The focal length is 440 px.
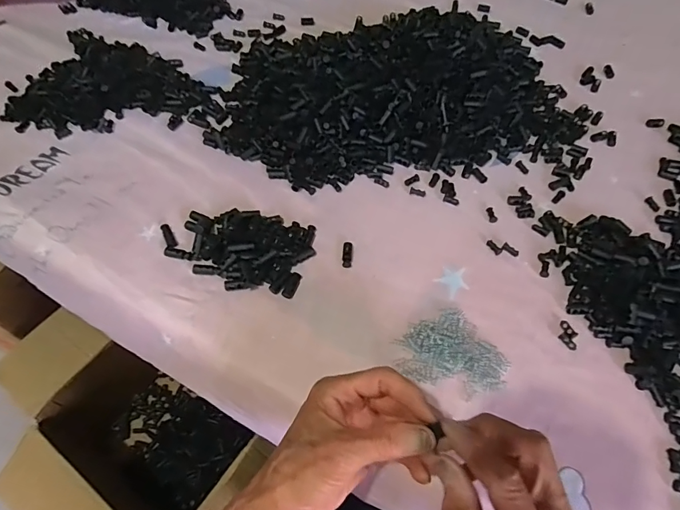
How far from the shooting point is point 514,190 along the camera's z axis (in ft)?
1.533

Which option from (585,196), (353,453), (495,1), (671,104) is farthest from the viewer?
(495,1)

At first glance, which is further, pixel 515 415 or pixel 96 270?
pixel 96 270

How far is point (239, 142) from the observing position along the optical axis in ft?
1.613

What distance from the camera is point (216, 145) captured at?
497 millimetres

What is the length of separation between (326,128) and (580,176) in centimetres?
28.6

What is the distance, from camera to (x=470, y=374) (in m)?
0.354

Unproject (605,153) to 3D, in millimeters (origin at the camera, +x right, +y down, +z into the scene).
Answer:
(307, -117, 499)

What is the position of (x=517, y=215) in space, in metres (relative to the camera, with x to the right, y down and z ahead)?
(0.185, -0.041, 0.450)

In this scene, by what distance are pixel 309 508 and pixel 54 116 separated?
1.679 feet

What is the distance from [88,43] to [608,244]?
0.707 meters

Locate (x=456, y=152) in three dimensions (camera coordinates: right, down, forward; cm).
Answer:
(13.2, -11.6, 48.8)

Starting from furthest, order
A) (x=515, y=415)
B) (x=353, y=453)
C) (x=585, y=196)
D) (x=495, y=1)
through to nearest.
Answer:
(x=495, y=1) > (x=585, y=196) > (x=515, y=415) > (x=353, y=453)

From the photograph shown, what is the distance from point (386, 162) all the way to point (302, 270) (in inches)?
6.51

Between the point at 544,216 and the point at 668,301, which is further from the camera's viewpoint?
the point at 544,216

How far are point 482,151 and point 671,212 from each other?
0.664 ft

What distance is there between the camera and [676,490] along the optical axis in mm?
315

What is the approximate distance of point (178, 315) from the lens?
1.251ft

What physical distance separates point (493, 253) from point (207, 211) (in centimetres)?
29.0

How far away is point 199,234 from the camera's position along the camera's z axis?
1.357 feet

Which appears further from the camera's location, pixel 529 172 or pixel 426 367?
pixel 529 172

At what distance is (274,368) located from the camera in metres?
0.367

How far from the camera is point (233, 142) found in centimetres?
49.2
